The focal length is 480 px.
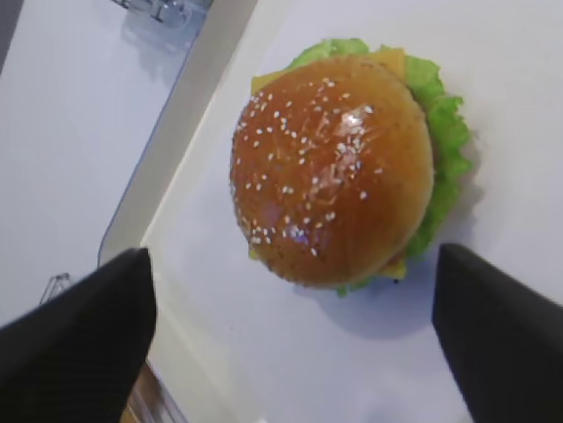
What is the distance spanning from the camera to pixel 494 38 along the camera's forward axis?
0.20 m

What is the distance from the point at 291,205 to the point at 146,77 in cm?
24.2

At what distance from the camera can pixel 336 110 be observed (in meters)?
0.16

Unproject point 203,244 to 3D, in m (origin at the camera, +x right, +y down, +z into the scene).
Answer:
(-0.051, 0.021, 0.313)

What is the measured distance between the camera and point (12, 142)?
50.0 cm

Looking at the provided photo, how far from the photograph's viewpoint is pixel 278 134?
173 millimetres

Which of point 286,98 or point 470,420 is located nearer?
point 286,98

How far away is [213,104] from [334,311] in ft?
0.50

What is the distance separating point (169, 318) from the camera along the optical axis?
332mm

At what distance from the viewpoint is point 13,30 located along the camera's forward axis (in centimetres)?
53.8

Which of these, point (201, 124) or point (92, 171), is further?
point (92, 171)

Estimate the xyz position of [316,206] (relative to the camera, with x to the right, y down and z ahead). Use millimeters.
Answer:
(12, -2, 162)

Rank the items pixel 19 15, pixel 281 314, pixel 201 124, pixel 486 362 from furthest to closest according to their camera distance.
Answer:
pixel 19 15, pixel 201 124, pixel 281 314, pixel 486 362

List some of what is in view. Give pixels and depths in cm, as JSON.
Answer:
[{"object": "cheese", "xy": [391, 58], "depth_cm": 18.9}, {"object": "hamburger", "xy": [332, 181], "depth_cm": 15.8}, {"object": "lettuce", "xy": [449, 137], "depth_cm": 19.5}]

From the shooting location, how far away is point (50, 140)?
1.477ft

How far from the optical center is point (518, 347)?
0.271 feet

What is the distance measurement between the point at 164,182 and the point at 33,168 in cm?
21.0
